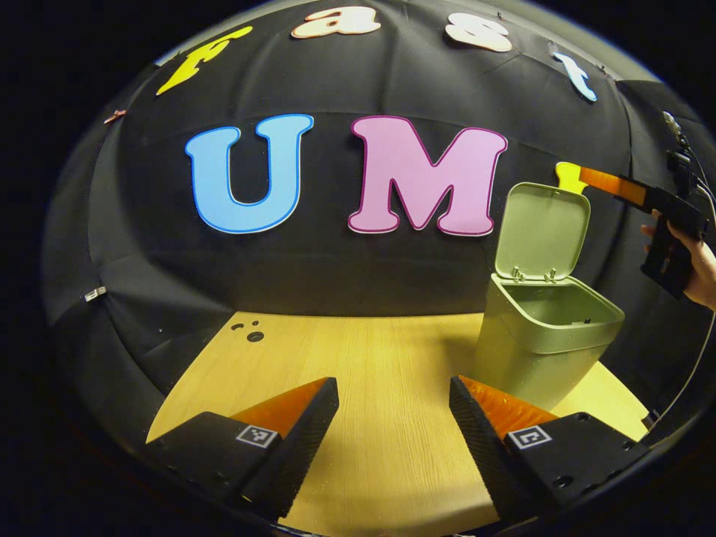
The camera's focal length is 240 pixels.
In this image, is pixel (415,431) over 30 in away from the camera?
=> no
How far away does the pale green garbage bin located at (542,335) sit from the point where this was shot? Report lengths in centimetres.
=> 21.2
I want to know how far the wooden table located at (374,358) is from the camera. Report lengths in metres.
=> 0.543
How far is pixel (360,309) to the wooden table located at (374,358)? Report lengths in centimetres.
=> 18.5
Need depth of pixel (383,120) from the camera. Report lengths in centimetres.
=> 40.7
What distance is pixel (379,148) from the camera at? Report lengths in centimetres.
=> 43.7
